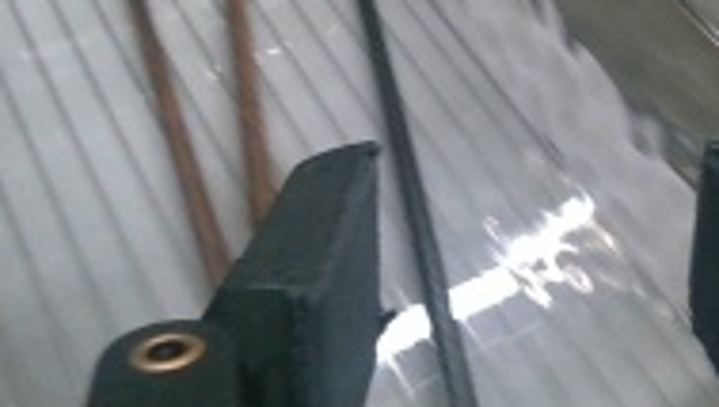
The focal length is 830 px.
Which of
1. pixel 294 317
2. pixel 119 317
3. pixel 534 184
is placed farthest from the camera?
pixel 534 184

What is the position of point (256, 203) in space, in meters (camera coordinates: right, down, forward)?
(-0.025, 0.000, 0.214)

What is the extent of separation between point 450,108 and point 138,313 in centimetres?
9.8

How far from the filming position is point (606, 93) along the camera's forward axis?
0.193 metres

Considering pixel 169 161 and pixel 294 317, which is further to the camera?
pixel 169 161

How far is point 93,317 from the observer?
0.200 metres

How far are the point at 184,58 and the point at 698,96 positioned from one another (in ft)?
0.463

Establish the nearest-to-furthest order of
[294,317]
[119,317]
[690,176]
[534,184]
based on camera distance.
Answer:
[294,317], [690,176], [119,317], [534,184]

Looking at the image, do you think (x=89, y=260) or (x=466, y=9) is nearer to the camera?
(x=89, y=260)

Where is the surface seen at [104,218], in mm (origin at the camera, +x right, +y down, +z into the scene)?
(-62, 3, 212)

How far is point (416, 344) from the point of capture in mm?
199

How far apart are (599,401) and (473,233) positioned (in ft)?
0.170

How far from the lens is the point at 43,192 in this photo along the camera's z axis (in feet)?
0.709

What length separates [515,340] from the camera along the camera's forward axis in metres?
0.200

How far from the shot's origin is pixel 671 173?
0.606 ft

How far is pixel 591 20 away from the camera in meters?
0.187

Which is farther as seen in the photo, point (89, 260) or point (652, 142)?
point (89, 260)

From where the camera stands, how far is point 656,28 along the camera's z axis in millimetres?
168

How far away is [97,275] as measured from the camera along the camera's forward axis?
0.205 meters

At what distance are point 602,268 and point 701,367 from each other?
34 millimetres

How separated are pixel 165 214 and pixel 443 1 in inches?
4.07

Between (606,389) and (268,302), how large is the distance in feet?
0.468

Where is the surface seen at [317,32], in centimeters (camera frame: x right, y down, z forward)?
(-1.2, -5.1, 24.5)
